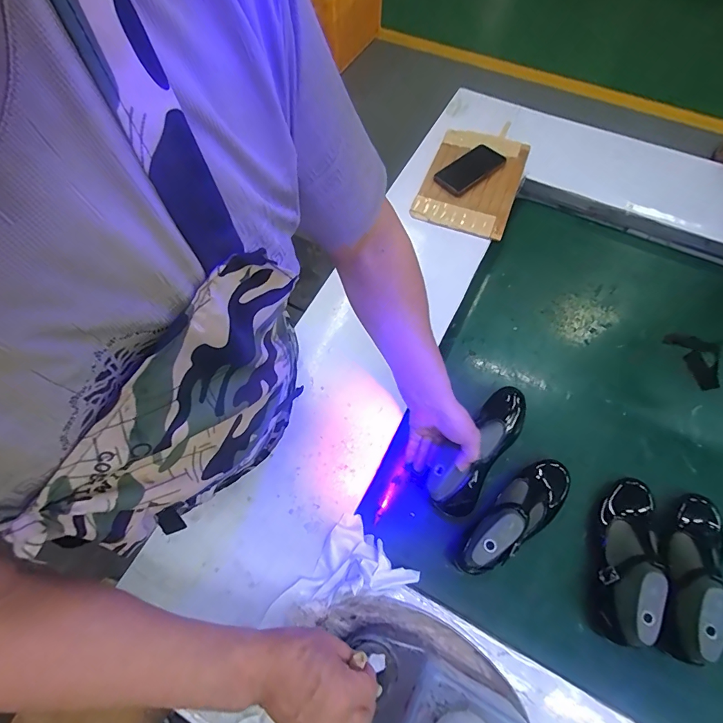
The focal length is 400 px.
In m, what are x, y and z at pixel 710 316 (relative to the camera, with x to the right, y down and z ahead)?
(0.674, -0.086, 0.770)

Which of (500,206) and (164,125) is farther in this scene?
(500,206)

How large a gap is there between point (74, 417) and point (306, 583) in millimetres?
432

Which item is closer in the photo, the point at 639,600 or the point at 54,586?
the point at 54,586

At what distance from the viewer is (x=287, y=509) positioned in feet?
1.93

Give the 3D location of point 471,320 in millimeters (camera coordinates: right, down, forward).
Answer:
(220, -83, 803)

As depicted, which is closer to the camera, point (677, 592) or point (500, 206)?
point (677, 592)

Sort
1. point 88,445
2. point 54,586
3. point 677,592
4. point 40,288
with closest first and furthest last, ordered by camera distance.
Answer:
point 40,288
point 88,445
point 54,586
point 677,592

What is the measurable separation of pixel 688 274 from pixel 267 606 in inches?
39.38

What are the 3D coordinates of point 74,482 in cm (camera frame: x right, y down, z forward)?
(-16.2, 6.9, 22.6)

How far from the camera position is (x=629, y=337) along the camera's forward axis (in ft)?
2.62

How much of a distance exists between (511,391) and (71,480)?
0.60 m

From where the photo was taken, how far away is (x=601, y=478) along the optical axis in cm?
66.1

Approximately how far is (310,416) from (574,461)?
0.45 meters

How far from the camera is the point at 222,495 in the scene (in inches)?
23.55

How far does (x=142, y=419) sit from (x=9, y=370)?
0.08 metres

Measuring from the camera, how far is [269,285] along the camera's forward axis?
0.27m

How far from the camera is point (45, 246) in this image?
6.25 inches

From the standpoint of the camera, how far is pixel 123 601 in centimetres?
35.4

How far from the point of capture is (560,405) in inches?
28.23

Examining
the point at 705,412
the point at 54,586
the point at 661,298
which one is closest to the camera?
the point at 54,586

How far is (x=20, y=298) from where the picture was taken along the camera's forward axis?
0.526ft
